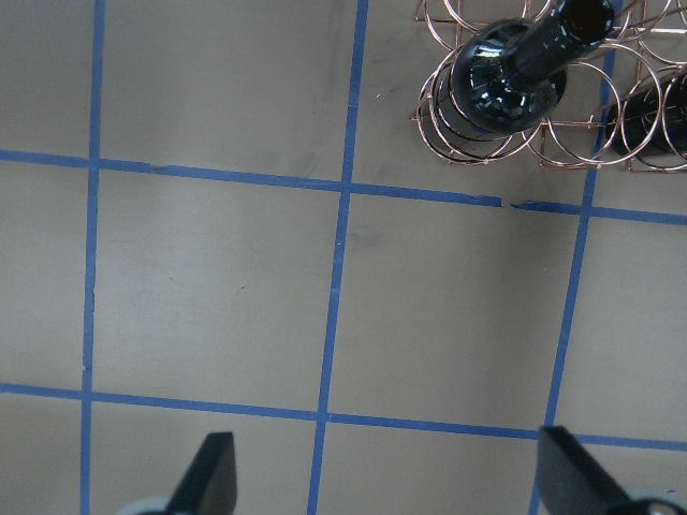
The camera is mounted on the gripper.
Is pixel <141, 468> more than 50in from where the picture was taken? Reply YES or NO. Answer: NO
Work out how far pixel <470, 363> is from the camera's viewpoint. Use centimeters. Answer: 51.1cm
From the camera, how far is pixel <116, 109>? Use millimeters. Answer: 472mm
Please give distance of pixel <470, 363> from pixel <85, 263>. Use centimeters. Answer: 40.2cm
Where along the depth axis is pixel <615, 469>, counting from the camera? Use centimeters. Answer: 53.0cm
